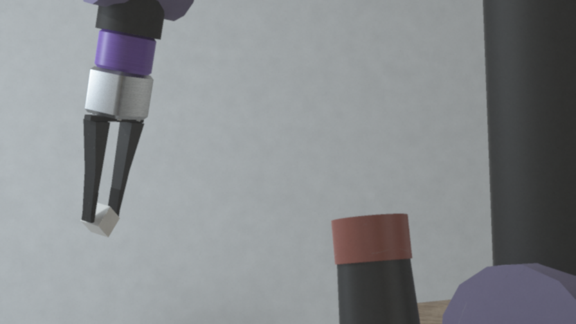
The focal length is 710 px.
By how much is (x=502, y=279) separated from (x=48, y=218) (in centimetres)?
227.3

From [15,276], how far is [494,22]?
2.27 metres

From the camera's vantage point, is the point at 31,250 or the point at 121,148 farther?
the point at 31,250

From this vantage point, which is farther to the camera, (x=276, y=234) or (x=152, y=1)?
(x=276, y=234)

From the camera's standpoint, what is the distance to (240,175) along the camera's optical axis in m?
2.69

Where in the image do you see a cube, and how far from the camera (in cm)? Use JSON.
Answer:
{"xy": [103, 220], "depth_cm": 80.0}

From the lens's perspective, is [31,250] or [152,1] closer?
[152,1]

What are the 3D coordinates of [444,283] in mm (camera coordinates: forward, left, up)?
(2882, -634, -491)

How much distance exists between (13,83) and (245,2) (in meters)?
0.93

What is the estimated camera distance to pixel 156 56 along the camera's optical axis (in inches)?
104.86

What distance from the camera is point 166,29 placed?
269.4cm

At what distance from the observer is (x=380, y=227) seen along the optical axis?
0.864ft

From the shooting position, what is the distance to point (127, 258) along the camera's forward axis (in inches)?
98.59

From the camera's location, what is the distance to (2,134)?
2443 mm

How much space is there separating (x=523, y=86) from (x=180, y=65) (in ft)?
7.81

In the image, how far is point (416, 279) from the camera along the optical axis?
284.4cm

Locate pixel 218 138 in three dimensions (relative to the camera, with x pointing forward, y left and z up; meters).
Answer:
(2.686, 0.261, 0.089)

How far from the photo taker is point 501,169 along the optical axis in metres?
0.40
